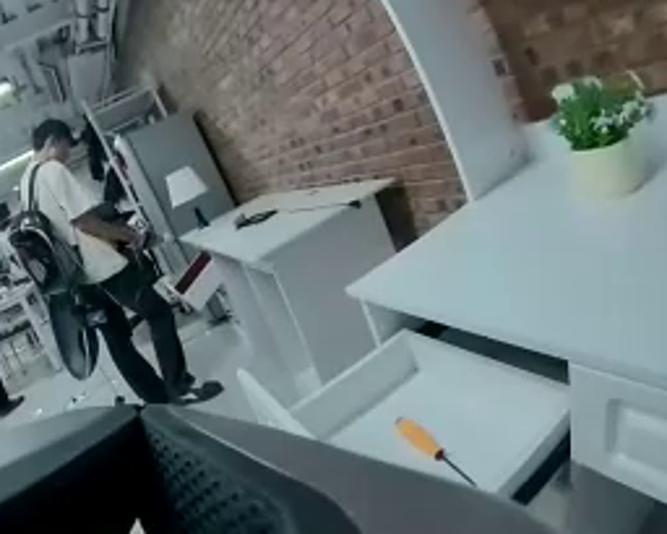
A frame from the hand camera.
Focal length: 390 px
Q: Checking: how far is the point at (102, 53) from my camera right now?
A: 2.96 m.
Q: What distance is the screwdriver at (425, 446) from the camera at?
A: 0.62 m.
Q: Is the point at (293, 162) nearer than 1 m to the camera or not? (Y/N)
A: N.
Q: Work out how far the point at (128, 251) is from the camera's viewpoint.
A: 1.71 m.
